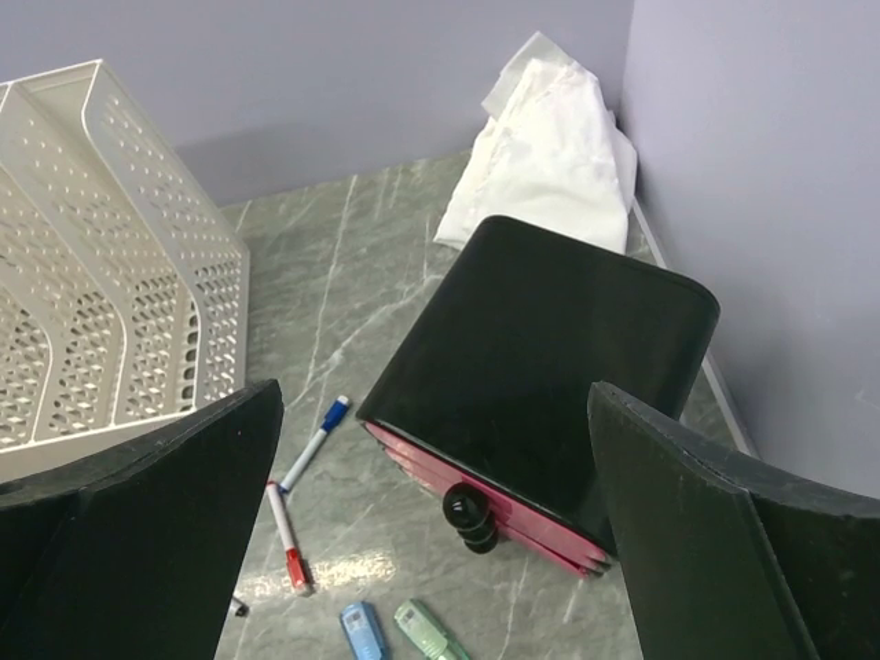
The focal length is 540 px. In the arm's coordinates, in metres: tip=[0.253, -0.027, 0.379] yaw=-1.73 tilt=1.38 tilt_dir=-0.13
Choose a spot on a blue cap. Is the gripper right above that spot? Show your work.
Blue cap: at (340, 406)
Spot straight below the gripper: (516, 554)
Error right in the image: about -0.174 m
Error up in the image: about 0.141 m
Image right, in the arm's axes = (cos(yaw), sin(yaw)) = (cos(-1.73), sin(-1.73)) = (-0.159, -0.987)
Image up, in the arm's axes = (-sin(yaw), cos(yaw)) = (0.987, -0.159)
Move = error right * image right + error up * image up = -0.174 * (-0.159, -0.987) + 0.141 * (0.987, -0.159) = (0.167, 0.149) m
New position = tip + move = (0.253, -0.027) + (0.167, 0.149) = (0.420, 0.122) m
Distance to move = sqrt(0.167^2 + 0.149^2) = 0.224 m
Lined up (within 0.02 m)? 0.224 >= 0.02, so no
